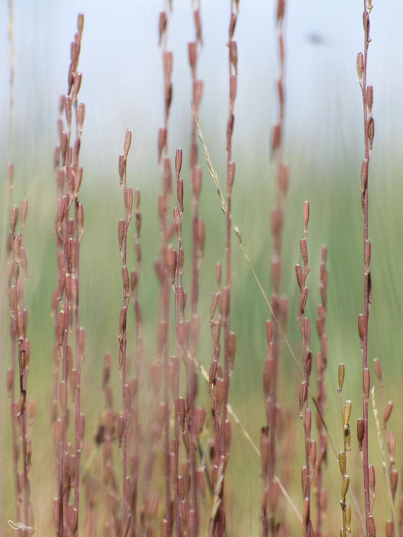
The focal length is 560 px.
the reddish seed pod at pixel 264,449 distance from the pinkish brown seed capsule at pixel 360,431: 2.3 centimeters
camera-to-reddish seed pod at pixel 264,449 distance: 12.9 centimeters
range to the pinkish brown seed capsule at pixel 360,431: 13.1 centimeters
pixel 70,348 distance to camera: 13.3 centimeters
